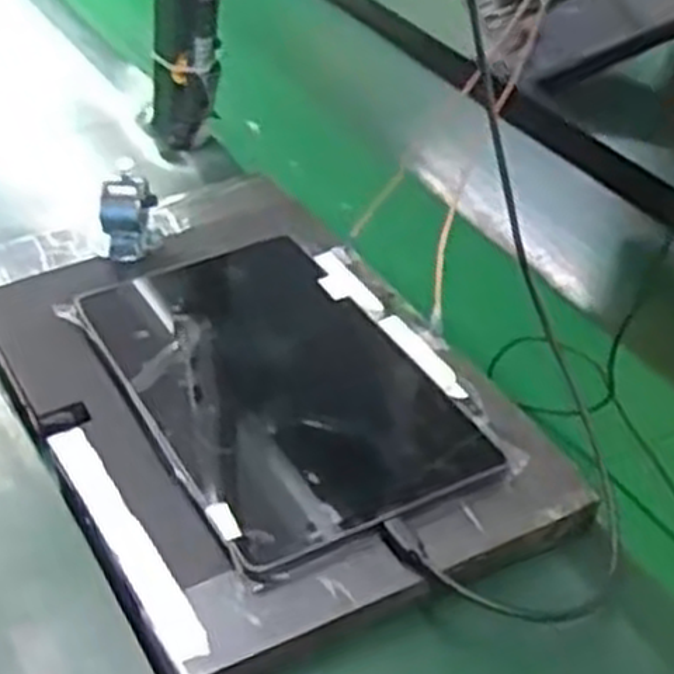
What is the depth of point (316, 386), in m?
0.64
